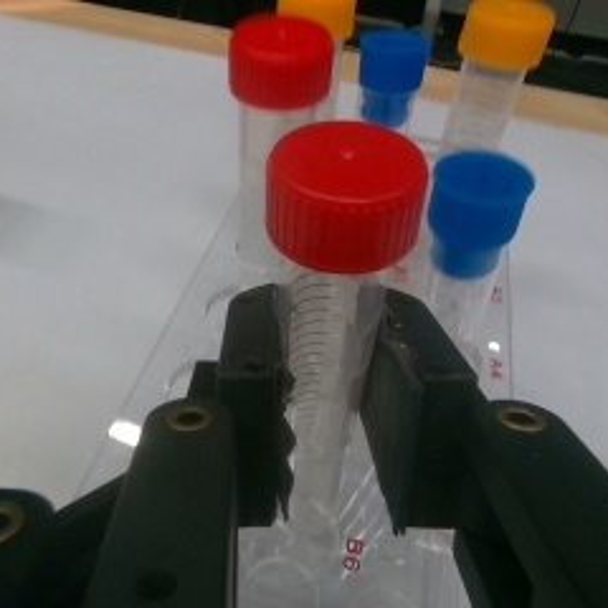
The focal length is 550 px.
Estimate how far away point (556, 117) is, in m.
0.381
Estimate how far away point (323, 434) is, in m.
0.084
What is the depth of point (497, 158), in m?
0.095
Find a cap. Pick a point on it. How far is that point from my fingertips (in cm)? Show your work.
Where the fingertips would meet: pixel (311, 335), depth: about 11.2 cm
Cap: pixel (348, 171), depth: about 5.6 cm
Ahead = object depth - fingertip depth = 5.6 - 11.2 = -5.6 cm
Right of the fingertips: about -0.1 cm
Down from the fingertips: about -2.0 cm
Total distance = sqrt(ahead^2 + right^2 + down^2) = sqrt((-5.6)^2 + (-0.1)^2 + (-2.0)^2) = 5.9 cm
